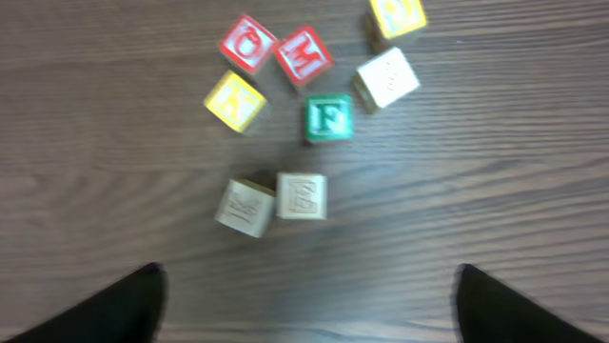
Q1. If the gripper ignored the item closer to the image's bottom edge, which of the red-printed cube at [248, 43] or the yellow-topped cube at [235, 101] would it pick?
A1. the red-printed cube

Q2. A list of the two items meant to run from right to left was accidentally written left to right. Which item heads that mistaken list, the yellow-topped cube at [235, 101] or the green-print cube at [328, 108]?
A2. the yellow-topped cube

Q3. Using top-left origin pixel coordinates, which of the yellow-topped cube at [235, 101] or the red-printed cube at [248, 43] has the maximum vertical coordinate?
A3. the yellow-topped cube

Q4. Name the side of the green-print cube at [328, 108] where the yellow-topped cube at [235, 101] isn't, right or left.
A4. right

